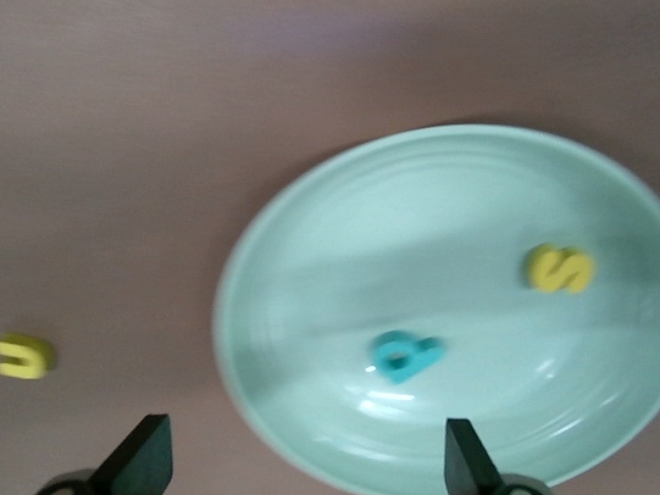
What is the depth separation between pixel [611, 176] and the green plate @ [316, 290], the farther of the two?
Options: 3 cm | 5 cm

5 cm

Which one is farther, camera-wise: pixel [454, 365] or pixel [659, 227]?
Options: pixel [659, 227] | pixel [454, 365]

pixel [454, 365]

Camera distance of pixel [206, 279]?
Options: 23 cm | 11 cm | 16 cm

23 cm

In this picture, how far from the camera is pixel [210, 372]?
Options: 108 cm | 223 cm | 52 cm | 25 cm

25 cm

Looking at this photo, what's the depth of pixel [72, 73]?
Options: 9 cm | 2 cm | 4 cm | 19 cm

19 cm

